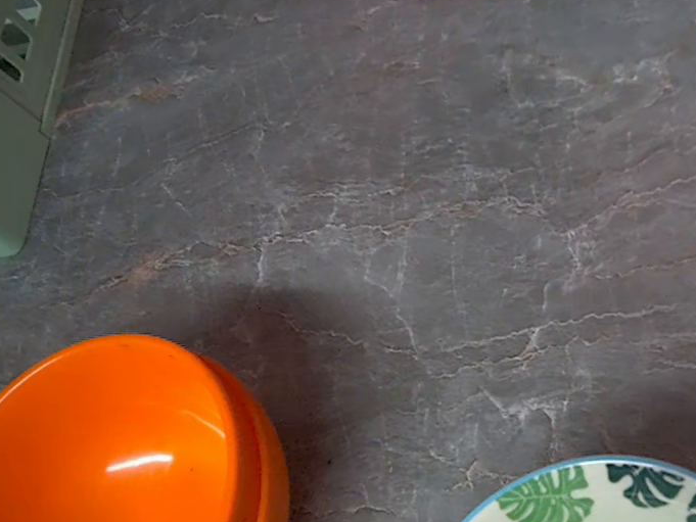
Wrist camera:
depth of the spot at (646, 427)
1. 23.9 centimeters
2. 11.0 centimeters
=> 1. 23.9 centimeters
What is the Euclidean distance between the spot at (381, 82) and the spot at (646, 427)?
1. 191.3 centimeters
2. 91.8 centimeters
3. 44.0 centimeters
4. 21.1 centimeters
=> 4. 21.1 centimeters
How much distance separates the camera from the spot at (623, 151)?
1. 57.3 centimeters
2. 29.5 centimeters
3. 111.4 centimeters
=> 2. 29.5 centimeters
How far is the spot at (96, 246) from the spot at (144, 210)?
1. 4.9 centimeters
2. 2.8 centimeters
=> 2. 2.8 centimeters
checking depth order, the spot at (144, 210) or the spot at (638, 40) nearer the camera?
1. the spot at (638, 40)
2. the spot at (144, 210)
=> 1. the spot at (638, 40)
Tell me the distance from the viewpoint to the spot at (381, 82).
1. 14.3 centimeters
2. 37.2 centimeters
3. 60.0 centimeters
4. 23.0 centimeters
=> 2. 37.2 centimeters
closest to cam between the spot at (280, 475) and the spot at (96, 246)?
1. the spot at (280, 475)
2. the spot at (96, 246)
=> 1. the spot at (280, 475)
Please give distance of the spot at (280, 475) from the spot at (623, 151).
1. 18.9 centimeters
2. 31.9 centimeters
=> 1. 18.9 centimeters
